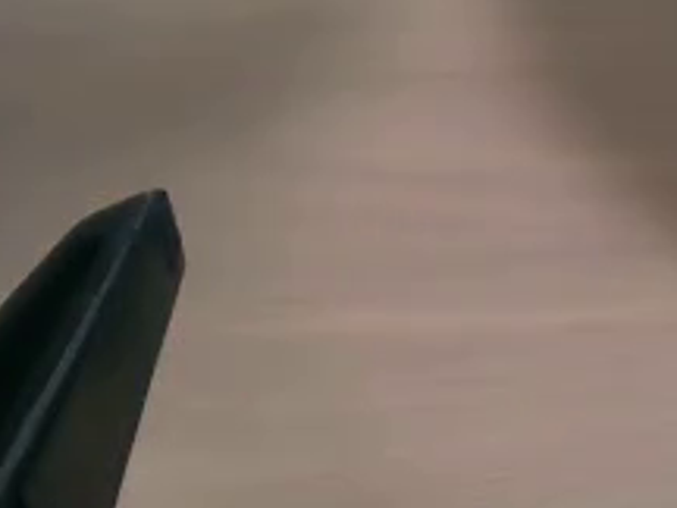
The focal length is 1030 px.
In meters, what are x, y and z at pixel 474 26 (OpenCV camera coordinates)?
(0.035, -0.057, 0.255)

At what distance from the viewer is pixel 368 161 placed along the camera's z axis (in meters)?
0.253

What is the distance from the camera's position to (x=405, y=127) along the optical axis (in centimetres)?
25.4

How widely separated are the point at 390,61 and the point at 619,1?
0.060m

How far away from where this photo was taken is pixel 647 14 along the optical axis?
0.253m

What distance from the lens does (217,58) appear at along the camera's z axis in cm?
25.9

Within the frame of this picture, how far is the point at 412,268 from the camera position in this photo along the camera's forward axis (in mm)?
250

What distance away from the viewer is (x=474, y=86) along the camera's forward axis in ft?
0.832

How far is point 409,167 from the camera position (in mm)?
253

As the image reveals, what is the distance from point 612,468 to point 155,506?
0.356 ft

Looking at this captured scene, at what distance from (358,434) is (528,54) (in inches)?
4.03

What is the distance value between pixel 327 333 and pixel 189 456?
4.3 centimetres

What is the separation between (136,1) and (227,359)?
0.091m

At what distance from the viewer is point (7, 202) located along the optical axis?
0.258 metres

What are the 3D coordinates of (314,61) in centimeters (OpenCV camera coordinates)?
(-0.5, -4.8, 25.7)

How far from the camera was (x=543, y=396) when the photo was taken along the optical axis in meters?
0.245

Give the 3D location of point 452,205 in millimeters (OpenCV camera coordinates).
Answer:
(29, -12, 251)

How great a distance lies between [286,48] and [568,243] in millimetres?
84
